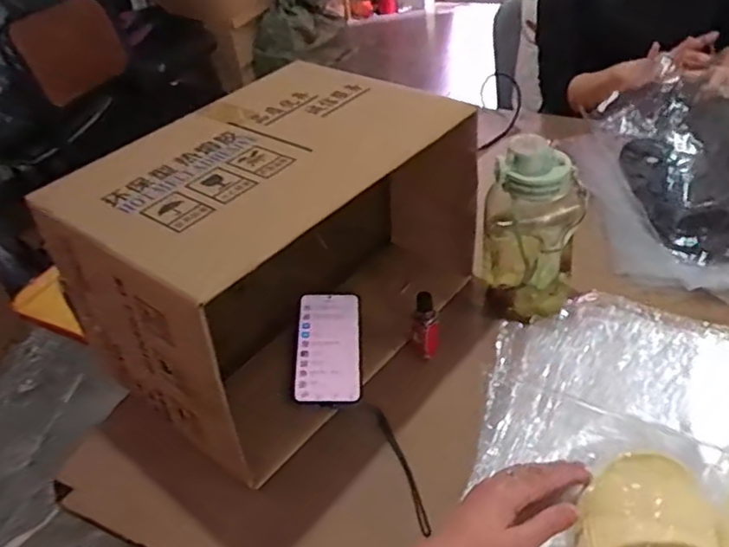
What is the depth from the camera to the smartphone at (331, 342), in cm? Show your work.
Edge pixels: (327, 294), (327, 403)
Real size parallel to the image plane ≈ 12.8 cm
Size in pixels = 403 − 294 = 109 px
Focal length ≈ 640 px
Distance = focal length × real size ÷ size in pixels = 640 × 12.8 ÷ 109 = 75.2 cm
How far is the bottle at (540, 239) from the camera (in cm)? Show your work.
Edge pixels: (547, 140), (515, 320)
Real size parallel to the image plane ≈ 21.2 cm
Size in pixels = √((547 − 515)² + (320 − 140)²) = 183 px
Distance = focal length × real size ÷ size in pixels = 640 × 21.2 ÷ 183 = 74.1 cm
